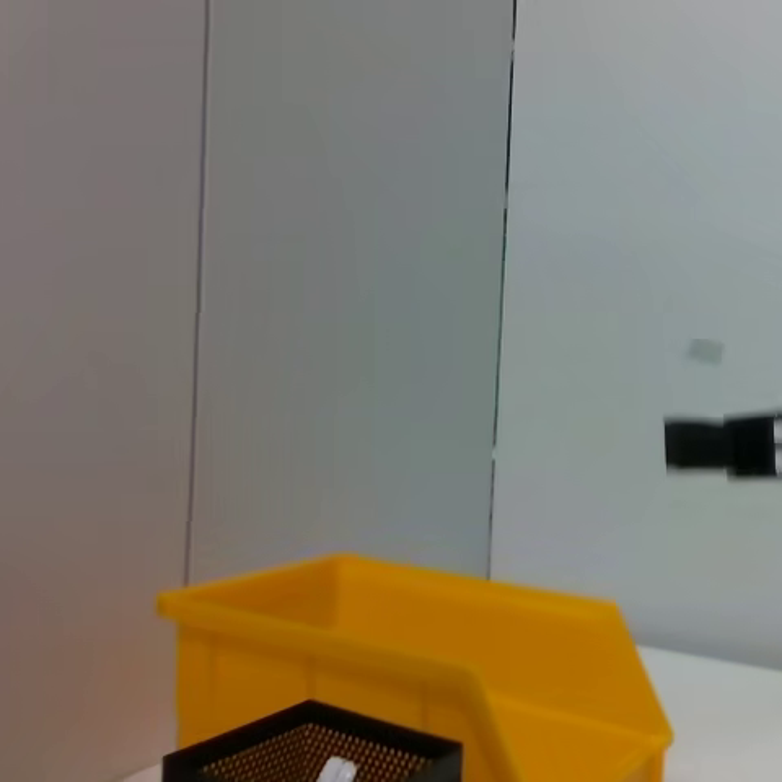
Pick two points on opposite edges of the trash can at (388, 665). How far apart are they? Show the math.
Physical span ~ 24.1 cm
Endpoints: (176, 640), (658, 698)
Span in the image = sqrt((658 - 176)**2 + (698 - 640)**2) = 485 px
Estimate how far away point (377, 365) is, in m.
0.775
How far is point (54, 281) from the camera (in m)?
0.510
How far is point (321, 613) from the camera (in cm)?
58.5
